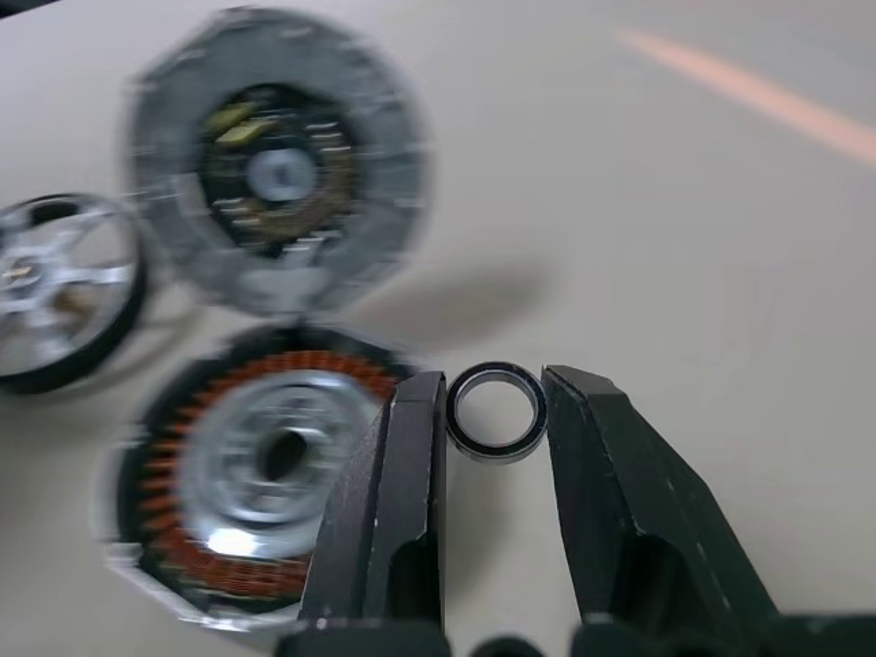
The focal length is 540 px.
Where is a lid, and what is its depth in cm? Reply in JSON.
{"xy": [278, 147], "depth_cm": 16.6}
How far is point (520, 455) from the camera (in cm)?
10.5
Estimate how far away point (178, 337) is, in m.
0.227
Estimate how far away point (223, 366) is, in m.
0.173
